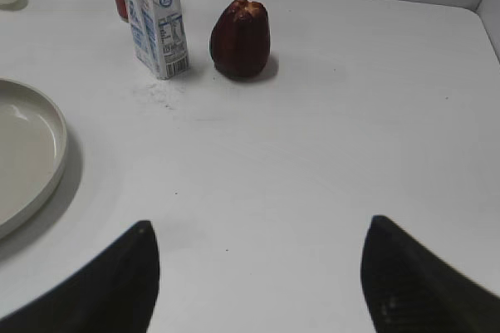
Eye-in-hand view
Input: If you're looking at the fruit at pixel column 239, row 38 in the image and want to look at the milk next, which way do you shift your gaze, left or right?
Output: left
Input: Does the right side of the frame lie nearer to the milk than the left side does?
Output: no
